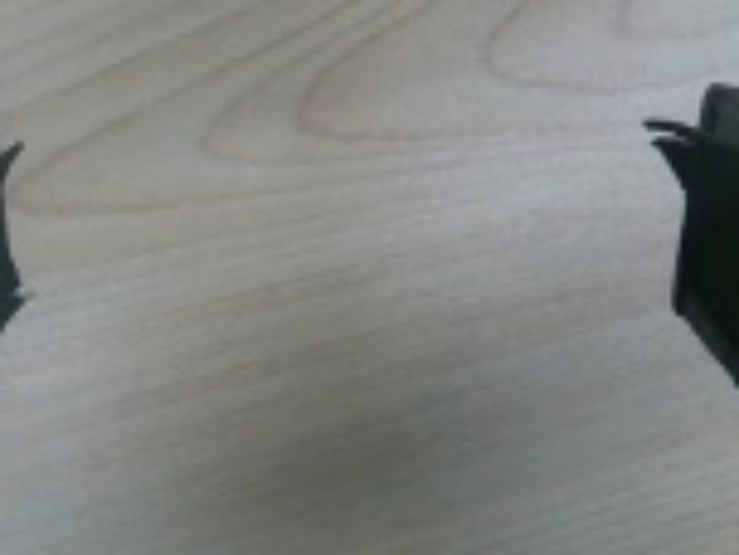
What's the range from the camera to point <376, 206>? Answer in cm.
16.8
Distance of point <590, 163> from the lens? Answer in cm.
17.3
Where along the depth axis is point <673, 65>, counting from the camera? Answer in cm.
17.1
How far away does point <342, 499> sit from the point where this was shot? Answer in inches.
7.1
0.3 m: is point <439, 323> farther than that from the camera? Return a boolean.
False
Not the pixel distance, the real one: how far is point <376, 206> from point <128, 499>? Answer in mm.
63
